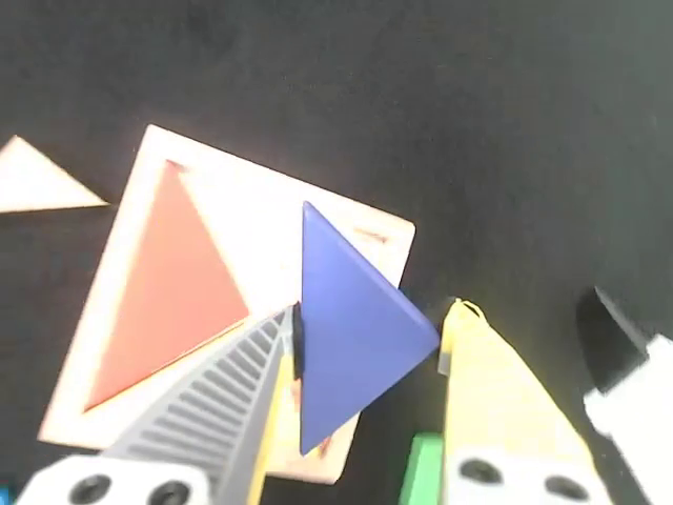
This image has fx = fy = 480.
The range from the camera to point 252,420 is 3.5 inches.
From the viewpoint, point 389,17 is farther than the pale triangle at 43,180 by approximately 2.0 inches.
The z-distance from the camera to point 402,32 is 9.0 inches.
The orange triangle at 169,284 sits 7.5 inches from the camera.
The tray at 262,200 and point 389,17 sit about 4.2 inches from each other.
